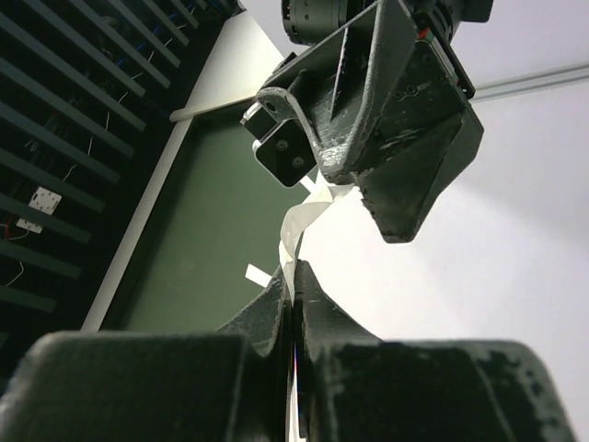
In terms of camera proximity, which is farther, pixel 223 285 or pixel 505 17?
pixel 223 285

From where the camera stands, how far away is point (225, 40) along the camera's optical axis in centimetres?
288.8

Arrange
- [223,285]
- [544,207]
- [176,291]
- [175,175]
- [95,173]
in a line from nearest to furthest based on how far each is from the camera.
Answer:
1. [544,207]
2. [223,285]
3. [176,291]
4. [95,173]
5. [175,175]

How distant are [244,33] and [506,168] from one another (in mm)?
2559

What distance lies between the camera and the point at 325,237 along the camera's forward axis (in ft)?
3.029

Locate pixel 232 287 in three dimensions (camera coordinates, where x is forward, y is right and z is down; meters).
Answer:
(1.801, -0.337, 0.328)

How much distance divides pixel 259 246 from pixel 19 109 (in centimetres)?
169.5

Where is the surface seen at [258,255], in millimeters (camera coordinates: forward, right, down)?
(1793, -208, 166)

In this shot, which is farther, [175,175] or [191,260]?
[175,175]

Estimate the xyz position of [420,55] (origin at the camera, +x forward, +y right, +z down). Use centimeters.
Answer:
(16.4, 5.5, -7.6)

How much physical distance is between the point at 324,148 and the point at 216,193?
215.5cm

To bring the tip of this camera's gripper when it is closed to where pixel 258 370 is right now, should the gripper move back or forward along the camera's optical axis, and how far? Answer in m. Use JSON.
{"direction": "back", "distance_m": 0.105}

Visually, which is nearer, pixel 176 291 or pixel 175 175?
pixel 176 291

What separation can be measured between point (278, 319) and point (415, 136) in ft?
0.418

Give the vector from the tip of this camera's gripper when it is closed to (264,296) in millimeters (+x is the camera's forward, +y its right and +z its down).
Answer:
(-45, -8, 2)

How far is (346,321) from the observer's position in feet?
0.279

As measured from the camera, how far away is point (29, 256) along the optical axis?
216.0 centimetres

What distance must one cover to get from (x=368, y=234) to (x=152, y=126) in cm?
232.4

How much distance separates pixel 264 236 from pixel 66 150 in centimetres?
148.1

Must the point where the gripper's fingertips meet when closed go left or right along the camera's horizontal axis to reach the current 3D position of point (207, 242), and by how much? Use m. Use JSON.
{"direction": "left", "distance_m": 0.528}

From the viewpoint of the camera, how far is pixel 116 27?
97.38 inches

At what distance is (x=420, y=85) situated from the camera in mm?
172

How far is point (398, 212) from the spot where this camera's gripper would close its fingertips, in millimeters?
49

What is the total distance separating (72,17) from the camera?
2.269 m

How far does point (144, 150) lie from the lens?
260.8 cm

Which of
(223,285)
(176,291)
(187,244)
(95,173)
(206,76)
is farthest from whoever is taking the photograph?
(206,76)

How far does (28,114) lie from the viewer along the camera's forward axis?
215.7cm
